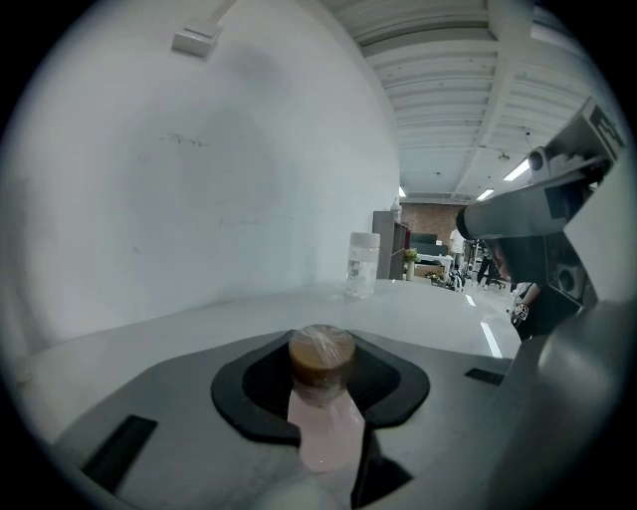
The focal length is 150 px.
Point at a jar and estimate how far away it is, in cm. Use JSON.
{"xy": [362, 264], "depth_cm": 30.9}
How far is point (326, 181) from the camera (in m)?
0.507
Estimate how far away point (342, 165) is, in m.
0.577
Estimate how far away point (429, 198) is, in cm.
467.0
